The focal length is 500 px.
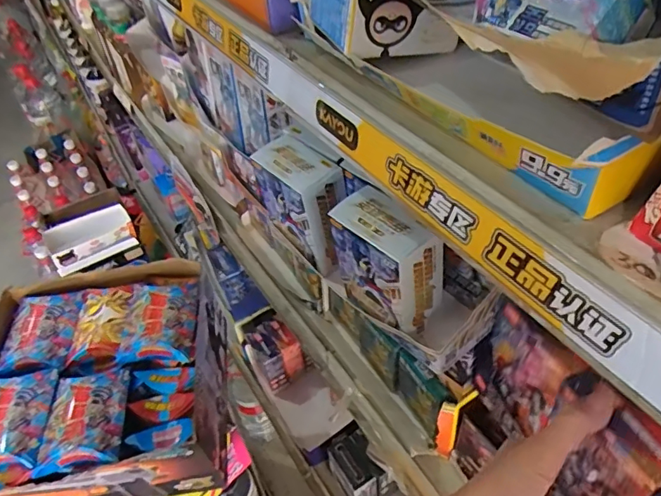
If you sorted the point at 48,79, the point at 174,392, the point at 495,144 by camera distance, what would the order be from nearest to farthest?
the point at 495,144 < the point at 174,392 < the point at 48,79

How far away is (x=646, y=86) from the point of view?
180 millimetres

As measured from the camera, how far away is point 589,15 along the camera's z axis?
0.605 feet

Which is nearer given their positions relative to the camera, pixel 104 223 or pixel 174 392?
pixel 174 392

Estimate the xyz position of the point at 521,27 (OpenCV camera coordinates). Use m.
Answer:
(0.074, -0.085, 0.196)

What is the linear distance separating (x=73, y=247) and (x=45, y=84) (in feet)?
5.98

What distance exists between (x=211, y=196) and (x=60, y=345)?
35.4cm

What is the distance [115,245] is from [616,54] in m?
1.06

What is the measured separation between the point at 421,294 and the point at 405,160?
0.12 m

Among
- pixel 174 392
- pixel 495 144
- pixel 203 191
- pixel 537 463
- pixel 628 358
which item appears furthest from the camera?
pixel 203 191

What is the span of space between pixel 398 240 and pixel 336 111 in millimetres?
90

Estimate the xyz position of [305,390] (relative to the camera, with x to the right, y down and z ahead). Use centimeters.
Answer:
(-4.5, 25.3, 89.6)

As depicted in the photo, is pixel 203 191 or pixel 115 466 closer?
pixel 115 466

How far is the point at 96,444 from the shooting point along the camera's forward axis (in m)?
0.46

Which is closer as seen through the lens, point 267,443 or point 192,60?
point 192,60

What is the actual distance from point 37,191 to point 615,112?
1.74 m

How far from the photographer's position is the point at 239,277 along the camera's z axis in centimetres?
82.9

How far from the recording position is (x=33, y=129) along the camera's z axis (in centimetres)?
241.3

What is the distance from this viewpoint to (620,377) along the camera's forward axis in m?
0.20

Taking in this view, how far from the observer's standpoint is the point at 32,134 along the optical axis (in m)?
2.38

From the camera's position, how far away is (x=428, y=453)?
505 mm

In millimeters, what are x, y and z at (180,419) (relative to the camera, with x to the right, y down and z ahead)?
(-149, 170, 497)

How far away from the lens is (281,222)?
448 mm
